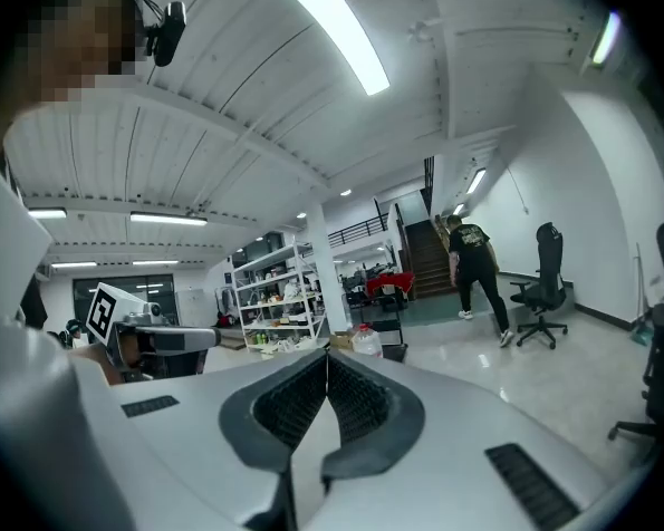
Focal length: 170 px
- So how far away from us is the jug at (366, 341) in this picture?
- Approximately 1.462 m.
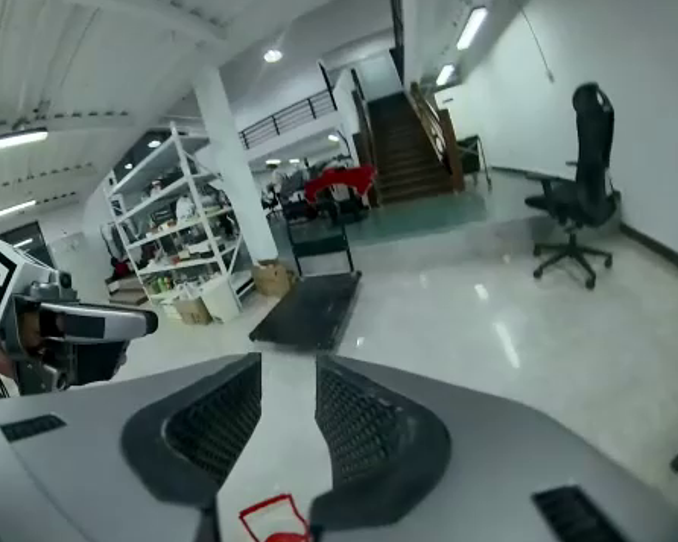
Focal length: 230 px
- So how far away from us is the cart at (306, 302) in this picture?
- Approximately 1.716 m.
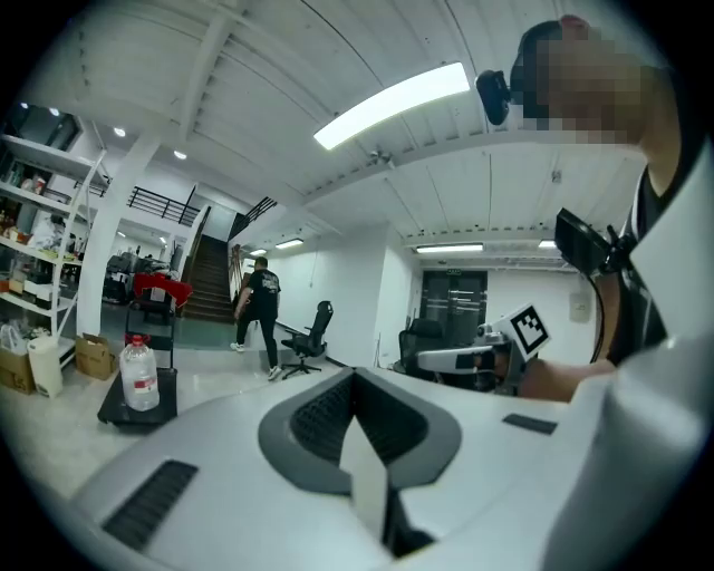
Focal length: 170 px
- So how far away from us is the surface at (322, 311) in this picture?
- Approximately 2.311 m.
